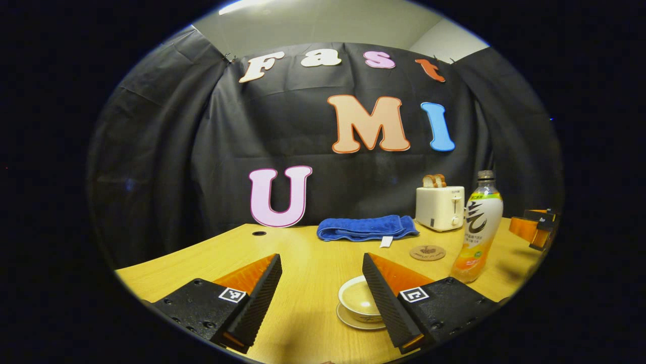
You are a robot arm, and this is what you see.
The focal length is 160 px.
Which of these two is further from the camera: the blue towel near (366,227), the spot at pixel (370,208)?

the spot at pixel (370,208)

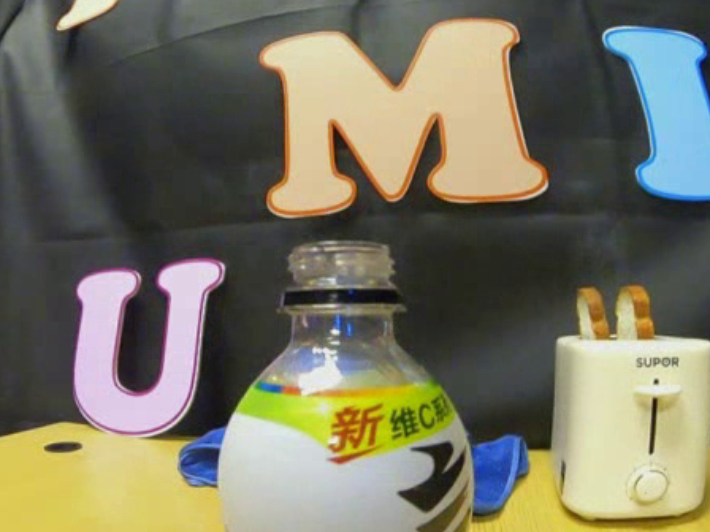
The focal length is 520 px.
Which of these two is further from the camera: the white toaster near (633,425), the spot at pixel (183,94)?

the spot at pixel (183,94)

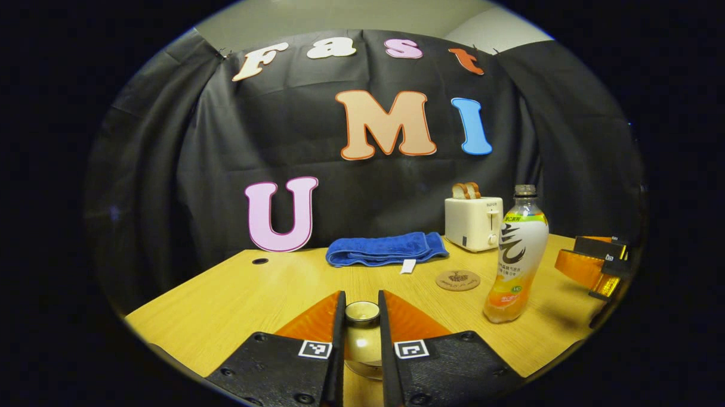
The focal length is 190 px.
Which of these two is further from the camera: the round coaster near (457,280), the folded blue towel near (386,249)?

the folded blue towel

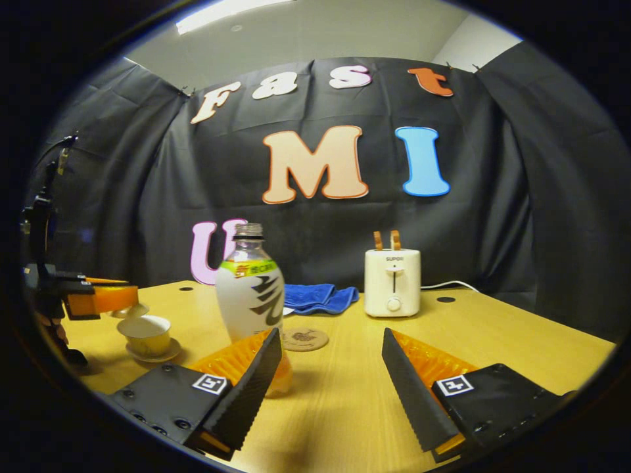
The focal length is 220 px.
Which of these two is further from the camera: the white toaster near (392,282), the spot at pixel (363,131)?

the spot at pixel (363,131)

